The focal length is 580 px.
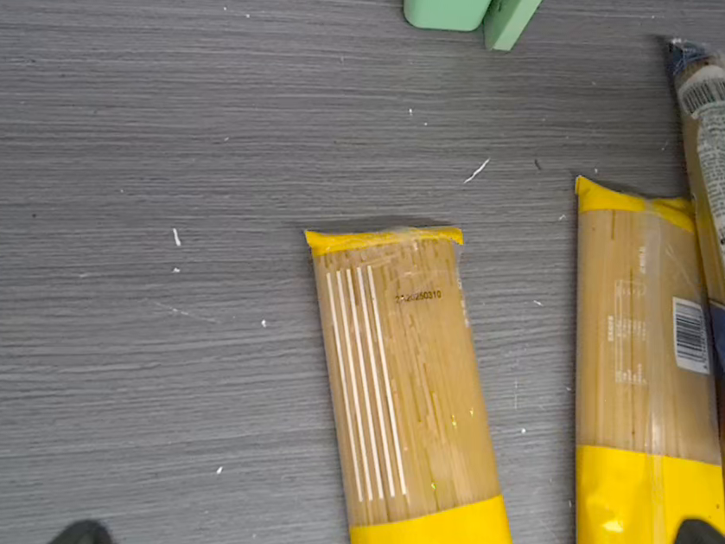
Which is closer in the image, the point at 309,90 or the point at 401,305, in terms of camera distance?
the point at 401,305

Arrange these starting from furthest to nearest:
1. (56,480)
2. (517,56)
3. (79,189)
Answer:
1. (517,56)
2. (79,189)
3. (56,480)

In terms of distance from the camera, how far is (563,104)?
0.39 m

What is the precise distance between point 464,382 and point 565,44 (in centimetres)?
24.2

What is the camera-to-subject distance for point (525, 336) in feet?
1.14

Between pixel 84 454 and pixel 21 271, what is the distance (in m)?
0.10

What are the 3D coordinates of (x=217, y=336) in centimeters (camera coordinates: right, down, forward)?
(-7.8, 3.2, 32.4)

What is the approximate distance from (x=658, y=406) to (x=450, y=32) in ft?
0.84

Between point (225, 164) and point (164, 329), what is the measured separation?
96 millimetres

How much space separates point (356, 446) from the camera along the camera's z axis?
30.0 centimetres

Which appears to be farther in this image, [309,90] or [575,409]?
[309,90]

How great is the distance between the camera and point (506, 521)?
0.31 meters

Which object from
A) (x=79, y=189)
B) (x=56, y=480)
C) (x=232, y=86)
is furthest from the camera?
(x=232, y=86)

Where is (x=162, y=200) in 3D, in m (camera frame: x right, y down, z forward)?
(-0.114, -0.040, 0.337)

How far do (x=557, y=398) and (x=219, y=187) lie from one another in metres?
0.23

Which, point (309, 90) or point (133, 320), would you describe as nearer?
point (133, 320)

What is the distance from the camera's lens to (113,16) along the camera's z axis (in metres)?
0.36

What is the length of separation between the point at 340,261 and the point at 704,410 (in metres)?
0.22

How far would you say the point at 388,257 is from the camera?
1.047ft

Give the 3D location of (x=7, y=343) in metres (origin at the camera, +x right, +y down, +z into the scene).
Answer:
(-0.183, 0.033, 0.310)

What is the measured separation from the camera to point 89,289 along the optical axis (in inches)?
12.63

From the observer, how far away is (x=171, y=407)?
0.31 m

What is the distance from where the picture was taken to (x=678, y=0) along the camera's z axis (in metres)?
0.42
